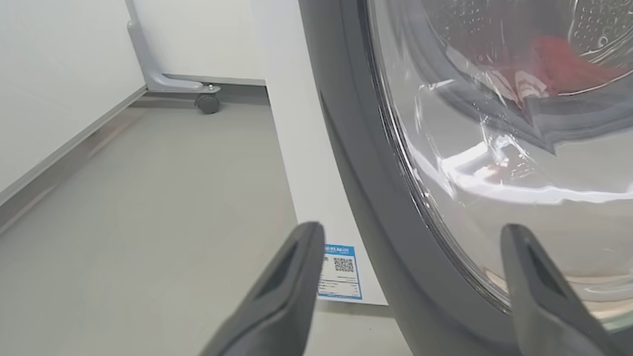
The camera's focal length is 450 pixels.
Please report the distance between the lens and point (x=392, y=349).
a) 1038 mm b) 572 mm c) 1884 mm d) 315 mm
b)
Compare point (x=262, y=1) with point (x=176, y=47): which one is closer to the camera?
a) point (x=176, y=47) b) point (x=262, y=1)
b)
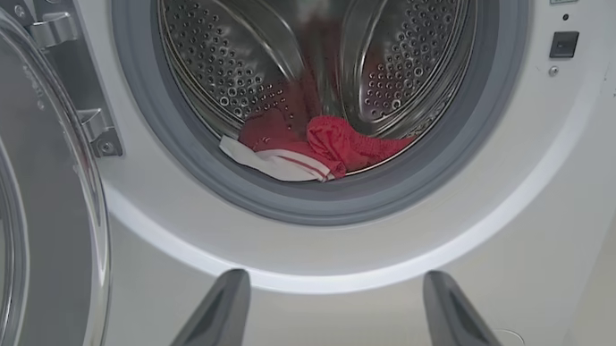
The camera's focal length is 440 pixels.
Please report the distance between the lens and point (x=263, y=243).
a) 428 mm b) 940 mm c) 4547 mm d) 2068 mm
a)
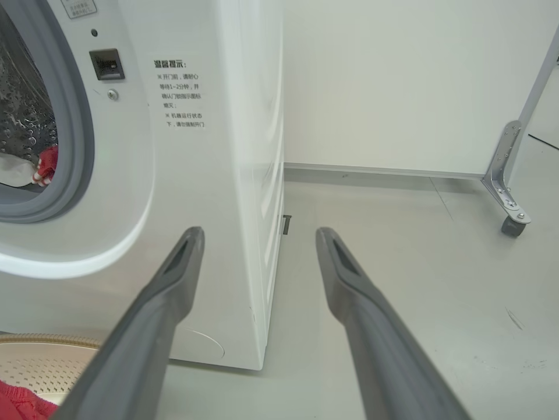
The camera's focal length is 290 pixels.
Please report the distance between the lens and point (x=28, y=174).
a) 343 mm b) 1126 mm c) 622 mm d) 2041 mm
a)
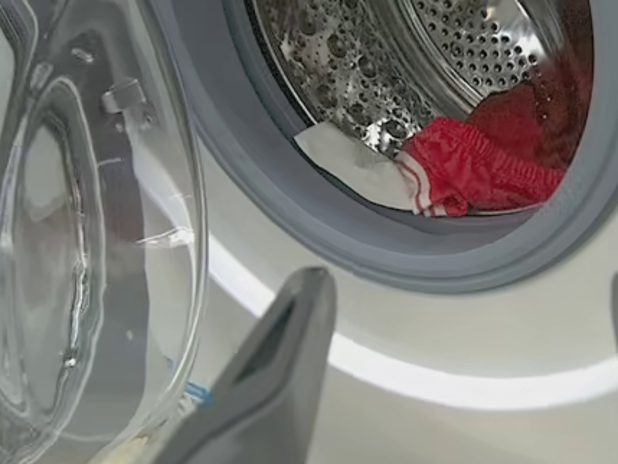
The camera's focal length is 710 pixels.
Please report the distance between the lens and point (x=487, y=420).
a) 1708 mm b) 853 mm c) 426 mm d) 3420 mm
c)
